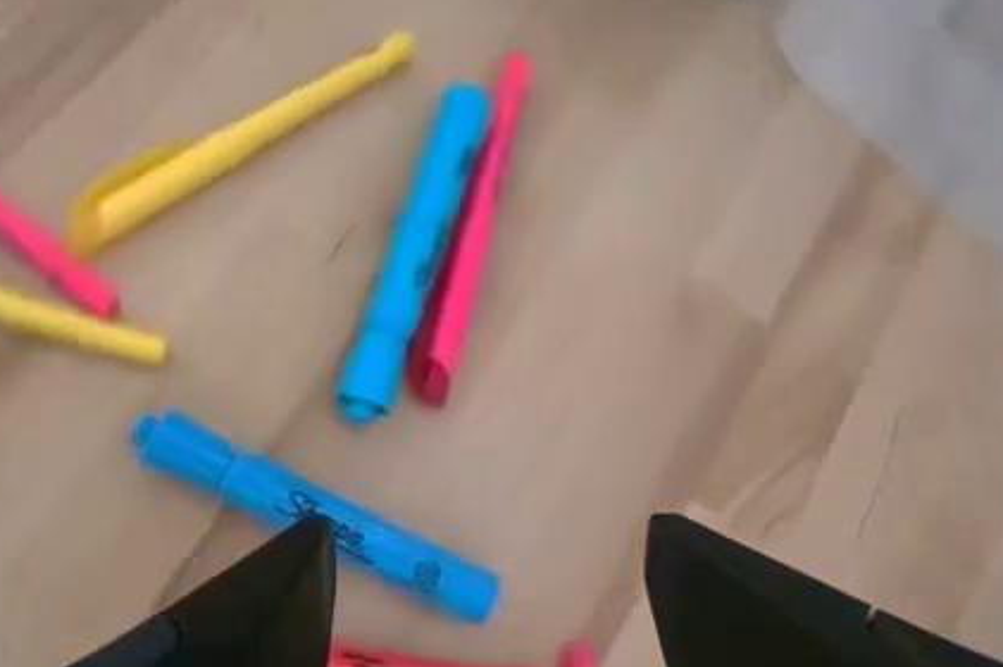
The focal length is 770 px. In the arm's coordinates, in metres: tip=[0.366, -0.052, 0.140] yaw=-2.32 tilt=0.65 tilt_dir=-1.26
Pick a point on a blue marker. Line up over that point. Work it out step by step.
Blue marker: pixel (399, 303)
Where the gripper would land: (301, 569)
Error right in the picture ≈ 0.024 m
Error up in the picture ≈ 0.083 m
Picture right, in the arm's axes = (cos(yaw), sin(yaw)) = (cos(-2.32), sin(-2.32)) = (-0.681, -0.732)
Picture up, in the arm's axes = (-sin(yaw), cos(yaw)) = (0.732, -0.681)
Move = error right × picture right + error up × picture up = 0.024 × (-0.681, -0.732) + 0.083 × (0.732, -0.681) = (0.044, -0.074) m
Target = tip + move = (0.366, -0.052) + (0.044, -0.074) = (0.410, -0.126) m
Length of the move = √(0.044² + (-0.074)²) = 0.086 m
Lined up before moving (within 0.02 m)? 0.086 ≥ 0.02, so no
